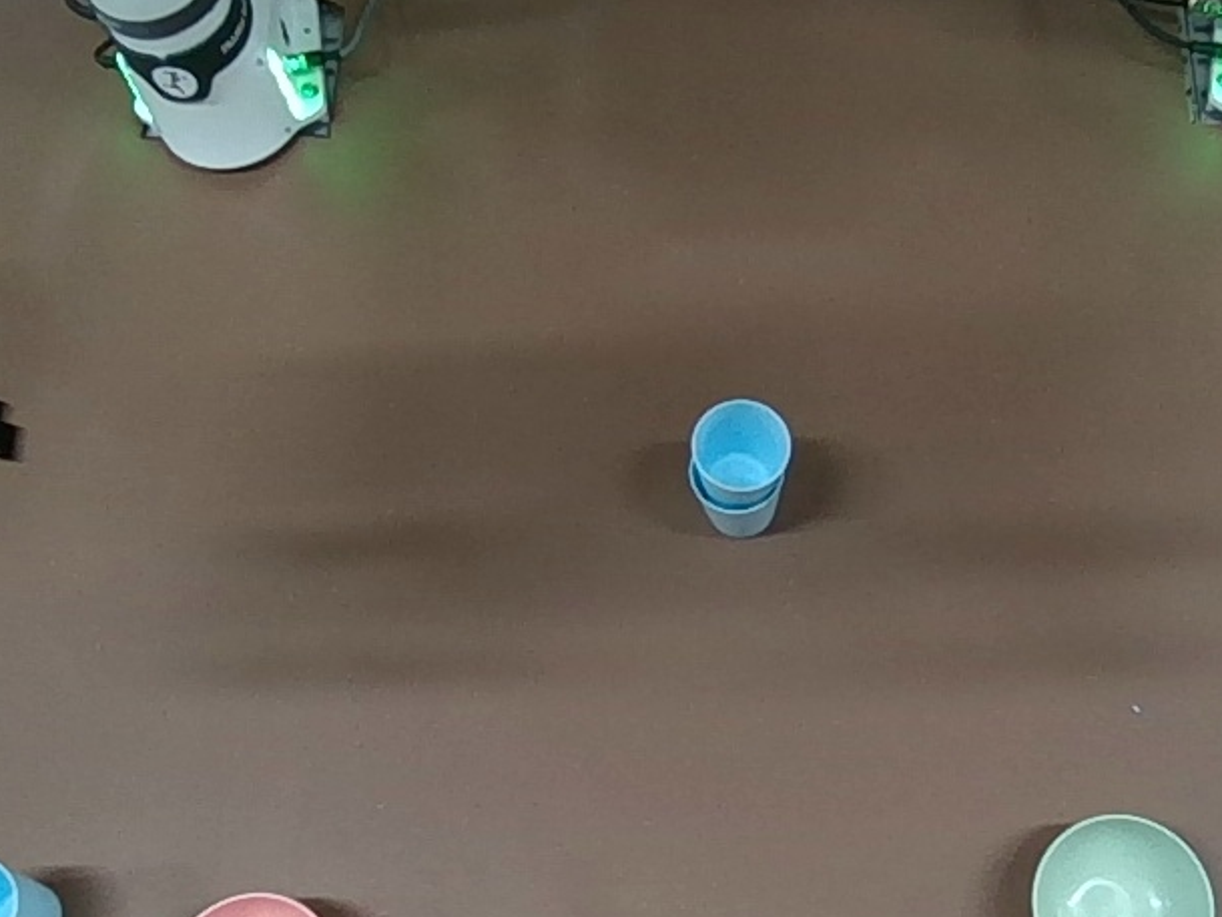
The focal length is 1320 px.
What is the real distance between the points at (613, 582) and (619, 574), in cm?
0.9
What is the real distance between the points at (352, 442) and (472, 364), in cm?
12.8
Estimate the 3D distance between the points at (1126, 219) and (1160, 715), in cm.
47.6
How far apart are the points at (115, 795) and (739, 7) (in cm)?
93.2
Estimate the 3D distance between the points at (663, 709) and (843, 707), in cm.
14.8
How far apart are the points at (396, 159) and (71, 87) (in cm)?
34.4
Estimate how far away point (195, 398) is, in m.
1.194
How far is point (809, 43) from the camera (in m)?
1.303
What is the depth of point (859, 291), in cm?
121.6
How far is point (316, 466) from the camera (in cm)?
116.9
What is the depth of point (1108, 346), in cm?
119.3
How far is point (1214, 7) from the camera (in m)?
1.267
